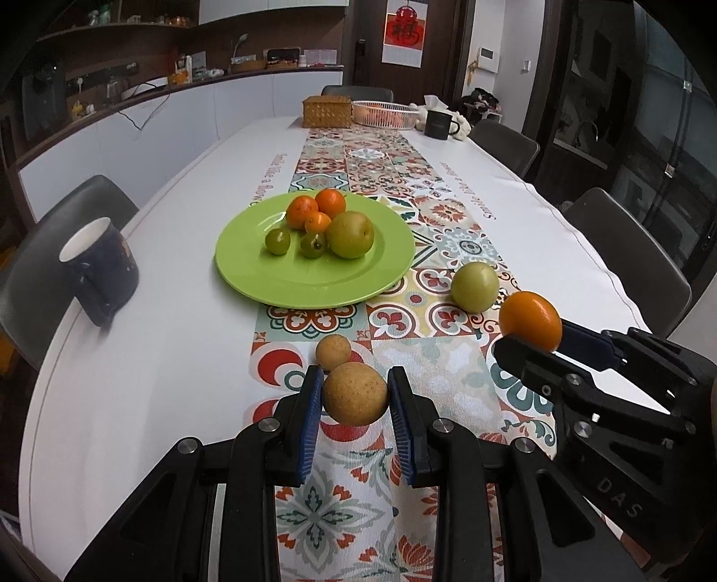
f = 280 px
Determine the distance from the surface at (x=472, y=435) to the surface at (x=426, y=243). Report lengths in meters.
0.290 meters
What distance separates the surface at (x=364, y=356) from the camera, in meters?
0.220 meters
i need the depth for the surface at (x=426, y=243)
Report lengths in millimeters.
333 millimeters
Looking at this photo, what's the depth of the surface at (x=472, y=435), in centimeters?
7.2 centimeters
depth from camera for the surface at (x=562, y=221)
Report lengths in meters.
0.458 meters
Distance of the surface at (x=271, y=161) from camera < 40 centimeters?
No
